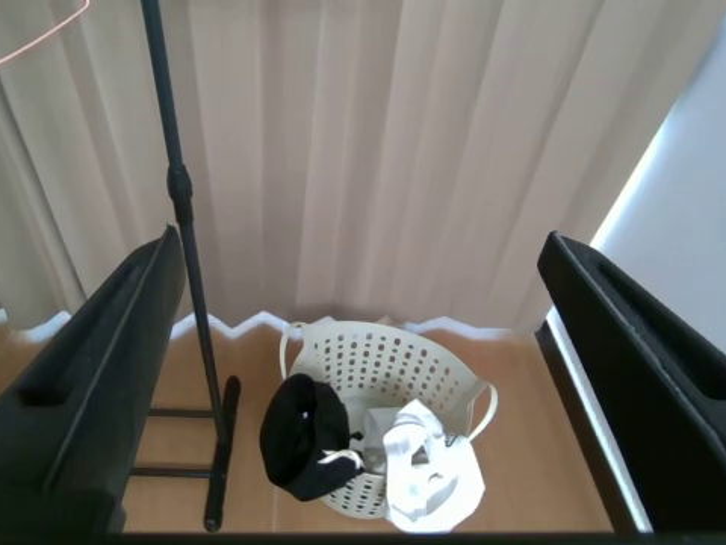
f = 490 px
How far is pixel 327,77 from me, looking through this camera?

about 101.5 centimetres

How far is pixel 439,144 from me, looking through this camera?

about 116.2 centimetres

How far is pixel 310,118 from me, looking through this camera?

about 106.4 centimetres

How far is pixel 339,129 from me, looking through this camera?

about 111.4 centimetres

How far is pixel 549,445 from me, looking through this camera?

about 142.0 centimetres

